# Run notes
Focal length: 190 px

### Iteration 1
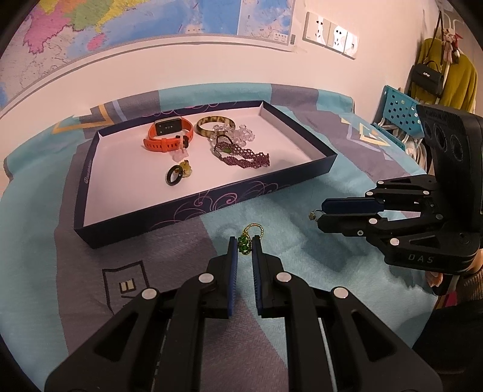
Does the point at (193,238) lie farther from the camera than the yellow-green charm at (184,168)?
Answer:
no

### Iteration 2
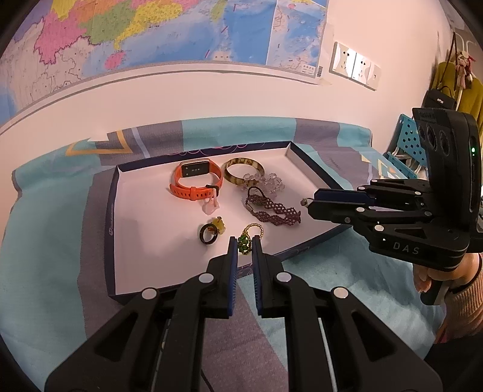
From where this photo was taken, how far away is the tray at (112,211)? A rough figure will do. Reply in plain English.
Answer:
The tray at (112,211) is at a depth of 171 mm.
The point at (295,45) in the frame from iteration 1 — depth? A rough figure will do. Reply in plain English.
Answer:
Relative to the camera, the point at (295,45) in the frame from iteration 1 sits at a depth of 330 mm.

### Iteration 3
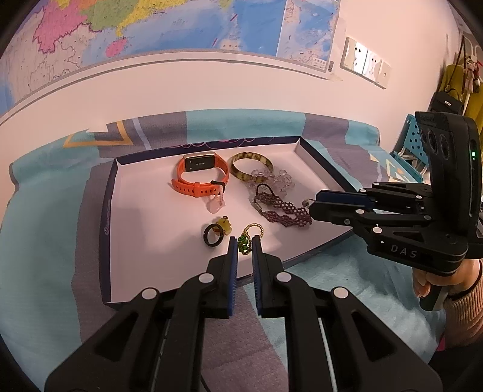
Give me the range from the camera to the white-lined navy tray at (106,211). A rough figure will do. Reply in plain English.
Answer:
The depth of the white-lined navy tray at (106,211) is 148 mm.
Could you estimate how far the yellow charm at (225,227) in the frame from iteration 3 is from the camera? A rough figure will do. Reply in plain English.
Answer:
The camera is separated from the yellow charm at (225,227) in the frame from iteration 3 by 179 mm.
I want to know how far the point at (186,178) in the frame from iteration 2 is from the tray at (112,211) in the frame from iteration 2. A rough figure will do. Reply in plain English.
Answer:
As the crow flies, the point at (186,178) in the frame from iteration 2 to the tray at (112,211) in the frame from iteration 2 is 116 mm.
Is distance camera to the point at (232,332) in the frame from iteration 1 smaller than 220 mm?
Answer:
yes
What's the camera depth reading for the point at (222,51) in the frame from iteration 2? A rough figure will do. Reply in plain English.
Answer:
The photo places the point at (222,51) in the frame from iteration 2 at a depth of 251 mm.
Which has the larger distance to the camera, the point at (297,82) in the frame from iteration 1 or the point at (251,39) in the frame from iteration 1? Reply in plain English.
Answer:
In terms of distance to the camera, between the point at (297,82) in the frame from iteration 1 and the point at (251,39) in the frame from iteration 1 the larger belongs to the point at (297,82) in the frame from iteration 1.
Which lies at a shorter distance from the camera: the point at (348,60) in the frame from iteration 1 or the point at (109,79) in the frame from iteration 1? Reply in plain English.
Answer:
For the point at (348,60) in the frame from iteration 1 versus the point at (109,79) in the frame from iteration 1, closer to the camera is the point at (109,79) in the frame from iteration 1.
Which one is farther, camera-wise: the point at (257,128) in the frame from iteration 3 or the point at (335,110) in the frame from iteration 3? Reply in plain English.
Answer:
Between the point at (257,128) in the frame from iteration 3 and the point at (335,110) in the frame from iteration 3, the more distant from the lens is the point at (335,110) in the frame from iteration 3.
